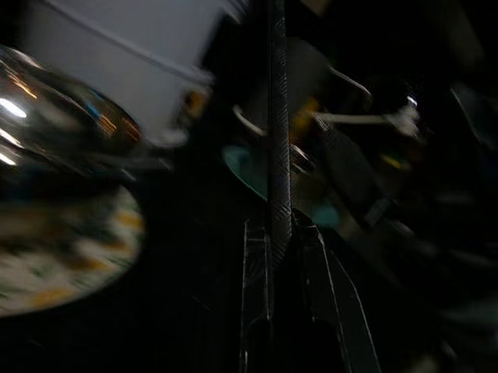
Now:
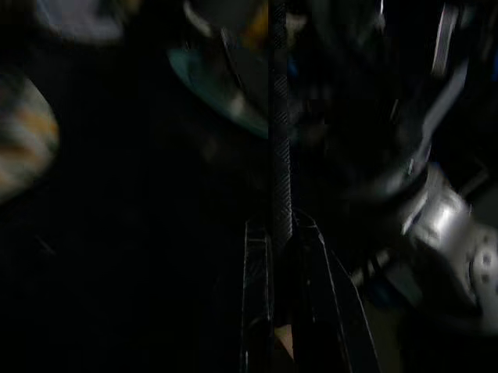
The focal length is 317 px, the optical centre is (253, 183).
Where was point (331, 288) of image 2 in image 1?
on the gripper
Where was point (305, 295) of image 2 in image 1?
on the gripper
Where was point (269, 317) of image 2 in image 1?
on the gripper
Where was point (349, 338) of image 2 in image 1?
on the gripper
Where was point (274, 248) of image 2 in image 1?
on the gripper
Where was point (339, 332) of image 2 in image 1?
on the gripper
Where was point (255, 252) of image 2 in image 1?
on the gripper
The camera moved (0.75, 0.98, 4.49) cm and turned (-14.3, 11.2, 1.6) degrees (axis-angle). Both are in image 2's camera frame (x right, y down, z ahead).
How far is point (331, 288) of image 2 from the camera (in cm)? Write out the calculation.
In image 1: it moves with the camera, so can't triangulate
Estimated depth ≈ 6.9 cm
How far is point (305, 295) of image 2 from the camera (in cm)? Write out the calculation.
In image 1: it moves with the camera, so can't triangulate
Estimated depth ≈ 6.8 cm
